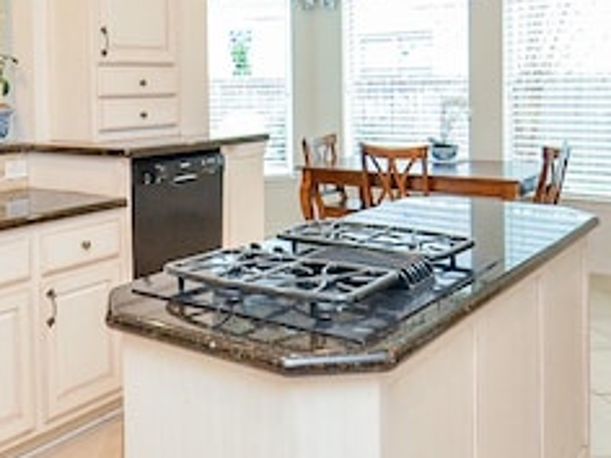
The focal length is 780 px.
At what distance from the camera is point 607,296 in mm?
5090

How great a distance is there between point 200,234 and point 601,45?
3328 millimetres

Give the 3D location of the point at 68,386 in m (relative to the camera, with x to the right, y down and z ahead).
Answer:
(-0.87, 0.57, 2.84)

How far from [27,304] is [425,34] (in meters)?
4.23

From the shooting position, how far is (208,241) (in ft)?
11.4

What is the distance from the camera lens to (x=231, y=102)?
21.5 feet

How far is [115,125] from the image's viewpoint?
330 cm

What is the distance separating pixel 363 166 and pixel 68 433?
2327 mm

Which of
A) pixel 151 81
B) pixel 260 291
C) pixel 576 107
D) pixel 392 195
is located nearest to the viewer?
pixel 260 291

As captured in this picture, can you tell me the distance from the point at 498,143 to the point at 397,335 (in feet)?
15.2

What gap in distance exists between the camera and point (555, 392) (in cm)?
229

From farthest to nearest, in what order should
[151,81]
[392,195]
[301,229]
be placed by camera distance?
[392,195]
[151,81]
[301,229]

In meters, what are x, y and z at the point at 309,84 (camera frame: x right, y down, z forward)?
(0.01, -1.24, 6.53)

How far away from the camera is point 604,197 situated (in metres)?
5.57

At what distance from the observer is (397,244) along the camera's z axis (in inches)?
75.6

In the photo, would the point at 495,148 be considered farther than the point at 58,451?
Yes

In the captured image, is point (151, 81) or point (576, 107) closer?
point (151, 81)

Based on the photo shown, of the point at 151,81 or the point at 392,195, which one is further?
the point at 392,195

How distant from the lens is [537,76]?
5593mm

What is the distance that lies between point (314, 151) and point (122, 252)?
7.40 ft

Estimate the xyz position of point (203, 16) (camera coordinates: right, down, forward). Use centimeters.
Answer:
(-51, -105, 370)

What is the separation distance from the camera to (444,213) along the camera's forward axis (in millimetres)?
2562

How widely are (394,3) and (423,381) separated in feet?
16.5
